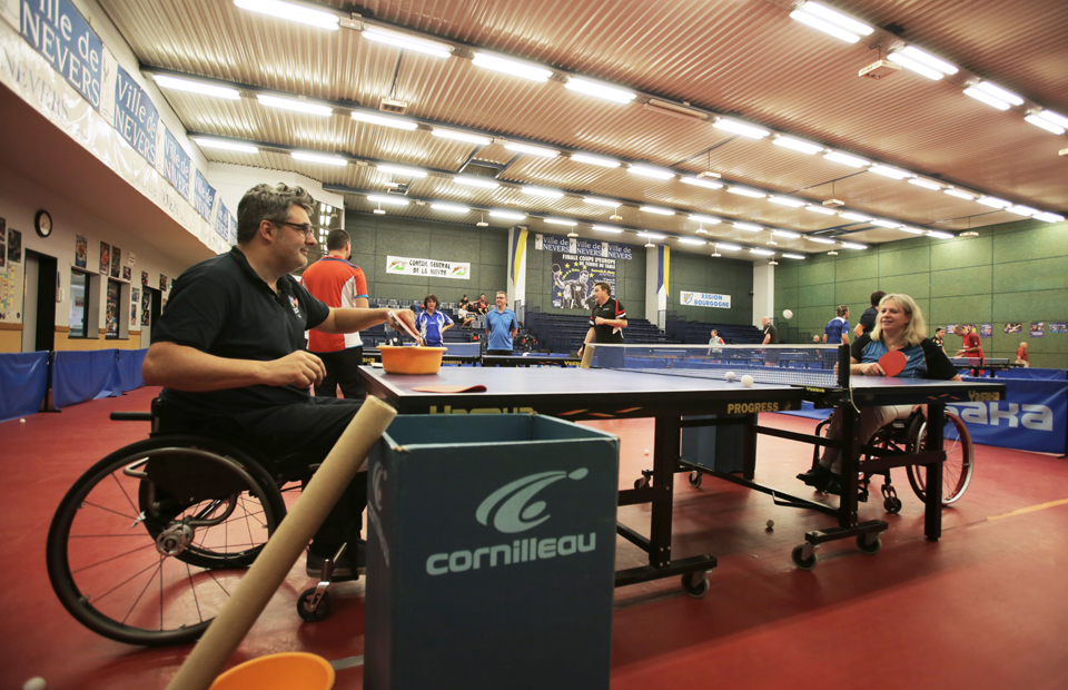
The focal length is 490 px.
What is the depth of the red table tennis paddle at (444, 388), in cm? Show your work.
Opposite edges: (412, 389), (486, 388)
True size ≈ 20.8 cm
Size in pixels = √((486 - 412)² + (389 - 388)²) = 74 px
Distance from the camera = focal length · true size / size in pixels = 490 · 20.8 / 74 = 137.7 cm
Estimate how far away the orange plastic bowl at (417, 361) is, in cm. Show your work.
Opposite edges: (379, 347), (447, 349)
True size ≈ 28.1 cm
Size in pixels = √((447 - 379)² + (349 - 347)²) = 68 px
Distance from the camera = focal length · true size / size in pixels = 490 · 28.1 / 68 = 202.5 cm
